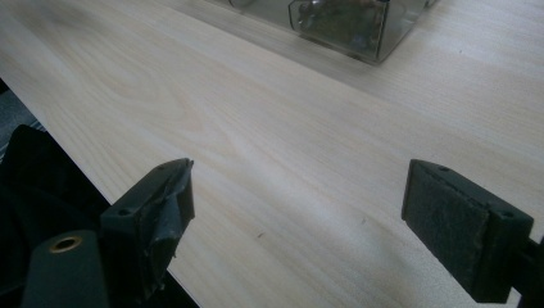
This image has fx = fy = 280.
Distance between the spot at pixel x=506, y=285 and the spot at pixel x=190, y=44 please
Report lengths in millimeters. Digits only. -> 218
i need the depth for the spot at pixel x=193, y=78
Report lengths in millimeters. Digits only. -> 189
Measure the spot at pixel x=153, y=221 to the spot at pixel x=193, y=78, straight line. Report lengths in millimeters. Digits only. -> 148
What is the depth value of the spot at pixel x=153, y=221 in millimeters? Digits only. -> 59
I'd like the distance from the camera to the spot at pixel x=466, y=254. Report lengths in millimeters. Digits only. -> 70
